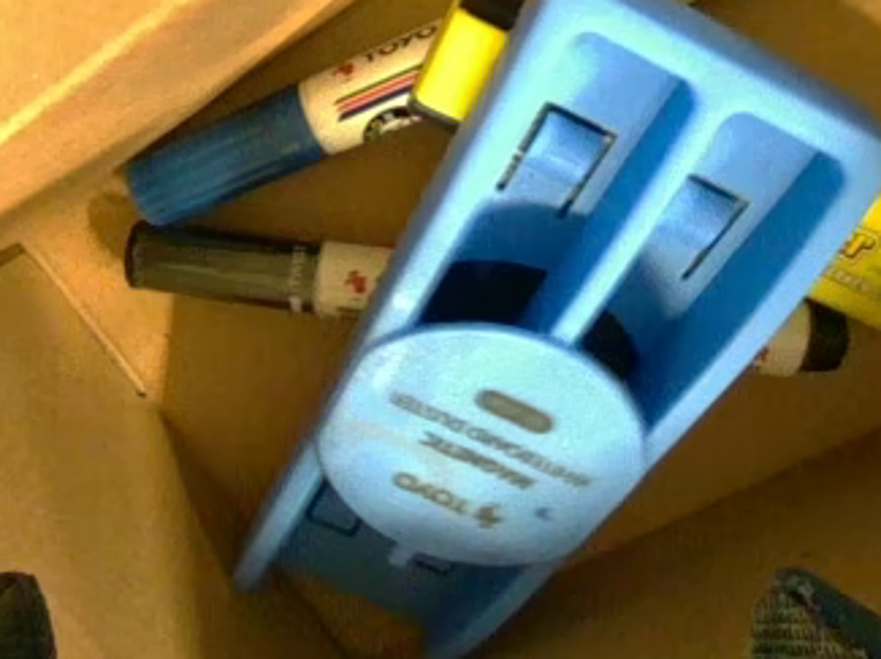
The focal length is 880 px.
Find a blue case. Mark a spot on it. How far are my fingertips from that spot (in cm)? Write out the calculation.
Where the fingertips would meet: at (400, 614), depth ≈ 9.5 cm
Blue case: at (662, 177), depth ≈ 11.8 cm
Ahead = object depth - fingertip depth = 11.8 - 9.5 = 2.3 cm
Right of the fingertips ≈ 3.5 cm
Down from the fingertips ≈ -5.1 cm
Total distance = √(ahead² + right² + down²) = √(2.3² + 3.5² + (-5.1)²) = 6.6 cm
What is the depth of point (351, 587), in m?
0.20
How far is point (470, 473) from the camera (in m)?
0.15
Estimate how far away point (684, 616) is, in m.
0.17
